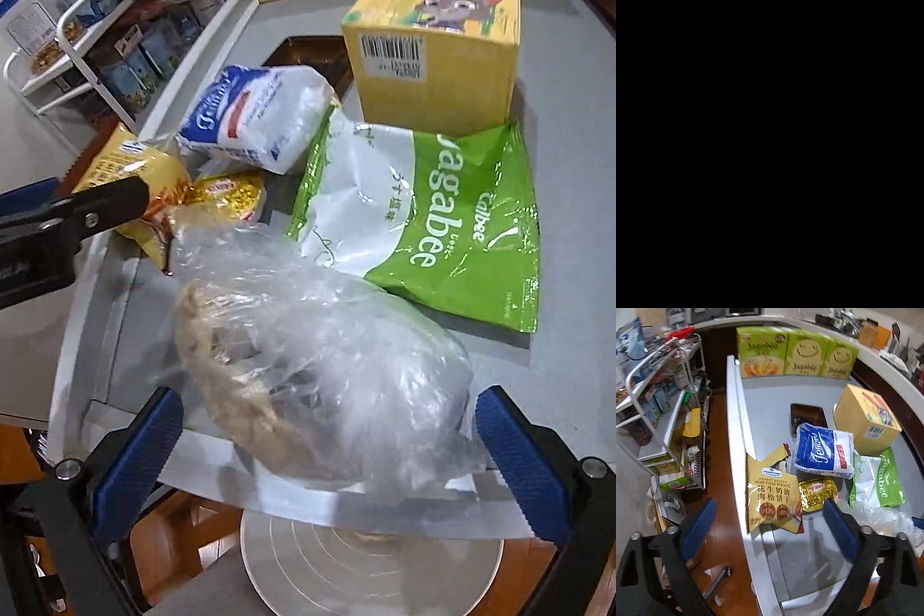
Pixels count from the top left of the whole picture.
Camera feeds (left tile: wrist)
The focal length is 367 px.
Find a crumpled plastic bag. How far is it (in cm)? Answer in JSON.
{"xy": [314, 345], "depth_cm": 9.4}
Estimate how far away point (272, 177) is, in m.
0.20
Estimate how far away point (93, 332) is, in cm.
17.7
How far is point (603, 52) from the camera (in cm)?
18.5
